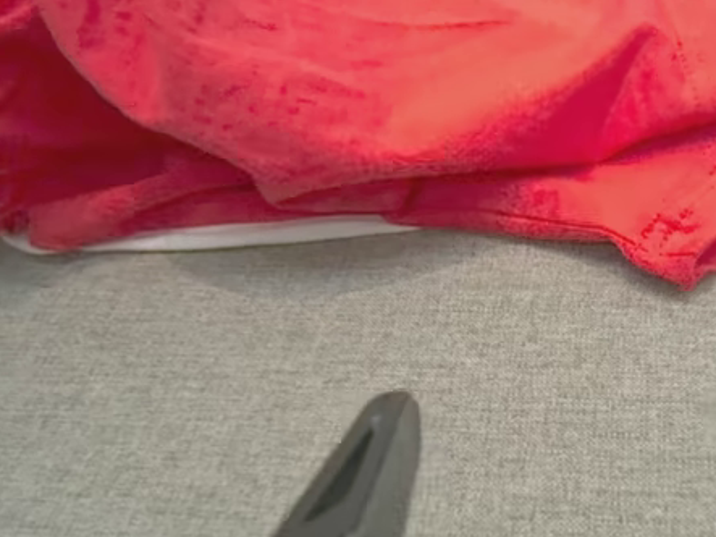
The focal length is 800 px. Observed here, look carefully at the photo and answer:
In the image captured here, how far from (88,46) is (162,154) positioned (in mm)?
45

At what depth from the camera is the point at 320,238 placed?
0.240m

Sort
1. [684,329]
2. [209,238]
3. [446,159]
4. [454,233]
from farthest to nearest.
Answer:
1. [209,238]
2. [454,233]
3. [446,159]
4. [684,329]

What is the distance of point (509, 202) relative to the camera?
21.7 centimetres

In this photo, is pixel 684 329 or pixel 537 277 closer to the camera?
pixel 684 329

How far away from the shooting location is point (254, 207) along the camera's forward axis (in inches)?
9.75

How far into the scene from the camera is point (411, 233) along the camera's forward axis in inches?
9.15

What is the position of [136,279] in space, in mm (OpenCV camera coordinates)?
(-60, 4, 245)

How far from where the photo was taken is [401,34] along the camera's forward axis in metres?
0.228

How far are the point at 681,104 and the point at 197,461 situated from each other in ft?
0.494

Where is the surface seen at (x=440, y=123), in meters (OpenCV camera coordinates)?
(0.021, -0.036, 0.205)

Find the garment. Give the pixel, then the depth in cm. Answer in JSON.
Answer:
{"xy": [322, 46], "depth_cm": 21.8}

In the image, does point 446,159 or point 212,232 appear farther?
point 212,232

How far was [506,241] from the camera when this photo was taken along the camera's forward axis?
0.220 meters

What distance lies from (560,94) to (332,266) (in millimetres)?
77

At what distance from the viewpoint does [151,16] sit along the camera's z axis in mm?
201

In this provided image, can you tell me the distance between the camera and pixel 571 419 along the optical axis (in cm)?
17.0

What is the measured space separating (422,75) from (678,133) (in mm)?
72
